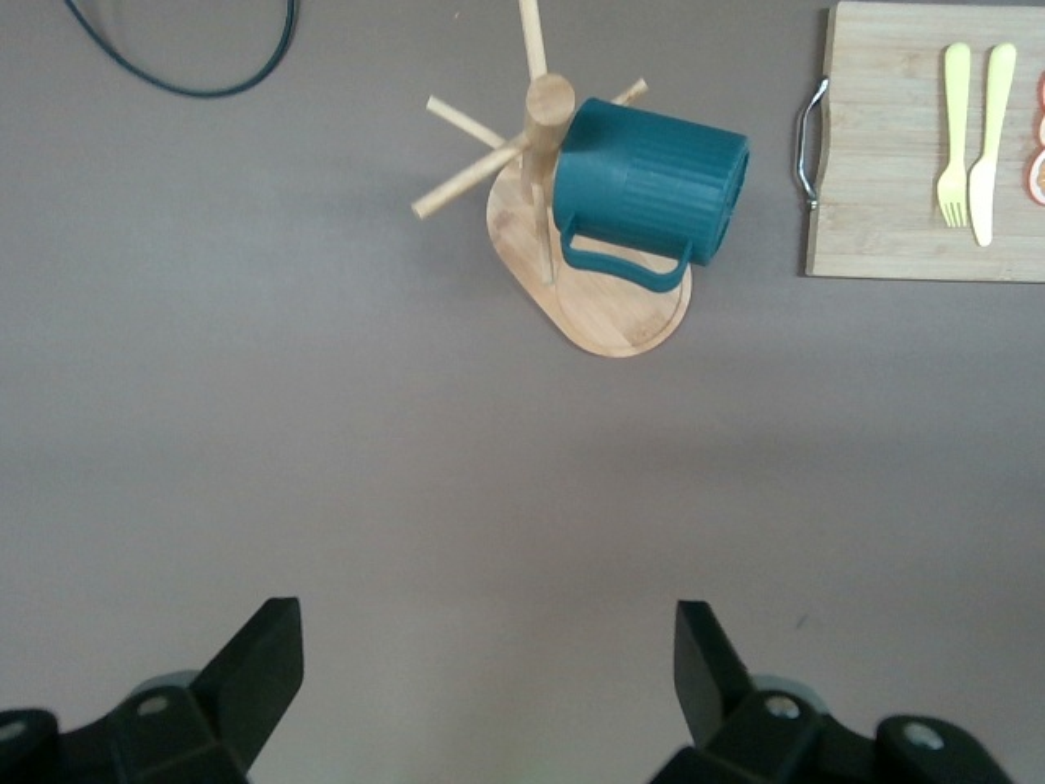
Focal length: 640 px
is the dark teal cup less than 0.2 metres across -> yes
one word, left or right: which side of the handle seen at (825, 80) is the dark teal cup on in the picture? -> left
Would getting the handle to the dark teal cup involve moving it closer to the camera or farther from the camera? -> closer
